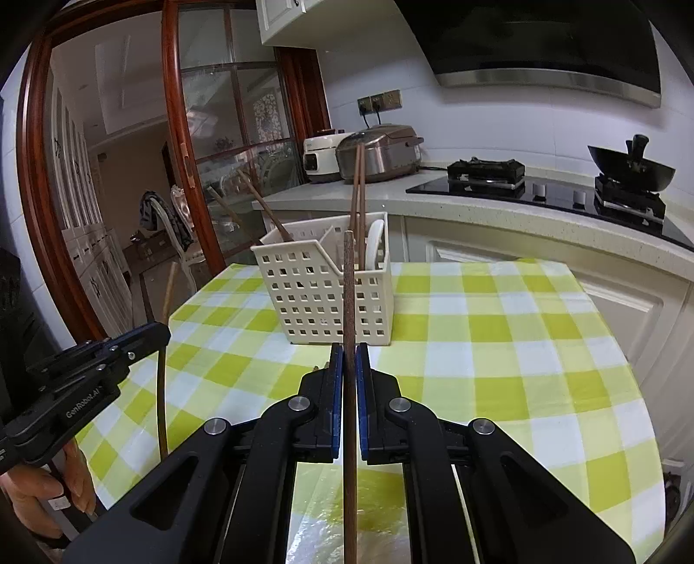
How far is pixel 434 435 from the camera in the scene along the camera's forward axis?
64mm

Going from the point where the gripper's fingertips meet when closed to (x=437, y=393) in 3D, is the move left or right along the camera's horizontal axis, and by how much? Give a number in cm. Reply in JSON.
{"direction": "right", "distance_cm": 8.9}

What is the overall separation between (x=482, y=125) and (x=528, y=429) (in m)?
1.07

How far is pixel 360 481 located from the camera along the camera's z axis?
0.18m

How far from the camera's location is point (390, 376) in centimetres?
9.7

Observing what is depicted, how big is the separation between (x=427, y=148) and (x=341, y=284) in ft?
3.41

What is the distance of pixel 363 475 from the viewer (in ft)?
0.61

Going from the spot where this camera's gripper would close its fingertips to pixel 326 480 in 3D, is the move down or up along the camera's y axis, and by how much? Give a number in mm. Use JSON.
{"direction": "down", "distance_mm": 130}

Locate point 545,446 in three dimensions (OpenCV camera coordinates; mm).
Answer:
(177, 144, 160)

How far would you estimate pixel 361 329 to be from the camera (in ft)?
1.04

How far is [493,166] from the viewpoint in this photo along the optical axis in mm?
617

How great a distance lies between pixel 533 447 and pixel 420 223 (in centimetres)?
54.3

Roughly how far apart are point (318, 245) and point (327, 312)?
86 mm

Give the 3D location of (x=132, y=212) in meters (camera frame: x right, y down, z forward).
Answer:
(-4.066, -1.400, 3.662)

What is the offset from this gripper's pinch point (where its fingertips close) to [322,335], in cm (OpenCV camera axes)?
(-3.5, 2.5, 20.7)

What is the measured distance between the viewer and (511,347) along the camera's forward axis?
0.908ft

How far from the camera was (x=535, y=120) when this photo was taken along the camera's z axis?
66.1 cm

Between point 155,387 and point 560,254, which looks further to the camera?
point 560,254

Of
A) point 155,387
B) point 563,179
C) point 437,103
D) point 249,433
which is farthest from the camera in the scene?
point 437,103

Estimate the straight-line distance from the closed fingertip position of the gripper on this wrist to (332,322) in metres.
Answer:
0.19

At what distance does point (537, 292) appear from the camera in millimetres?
355

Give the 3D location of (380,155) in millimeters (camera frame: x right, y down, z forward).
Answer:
(108, -459, 853)

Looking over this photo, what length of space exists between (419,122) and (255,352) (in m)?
1.14

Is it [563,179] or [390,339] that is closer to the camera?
[390,339]

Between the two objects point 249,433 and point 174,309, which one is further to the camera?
point 174,309

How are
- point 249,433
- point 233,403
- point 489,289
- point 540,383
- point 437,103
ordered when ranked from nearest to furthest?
point 249,433, point 540,383, point 233,403, point 489,289, point 437,103

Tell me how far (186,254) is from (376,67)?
200.5cm
